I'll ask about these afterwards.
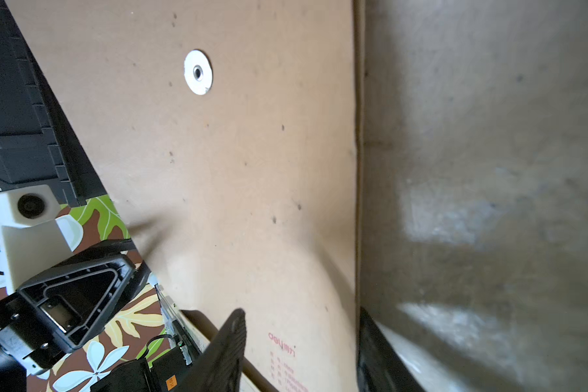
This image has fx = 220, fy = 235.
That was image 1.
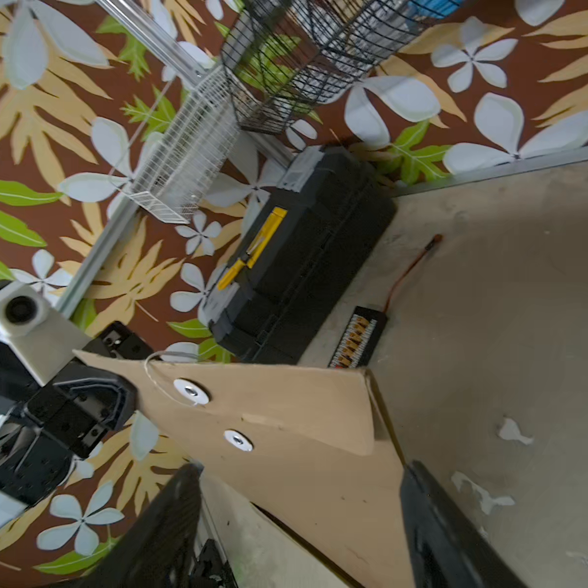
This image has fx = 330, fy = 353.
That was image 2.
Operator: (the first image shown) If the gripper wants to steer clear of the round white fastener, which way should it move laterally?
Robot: right
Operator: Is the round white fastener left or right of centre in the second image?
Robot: left
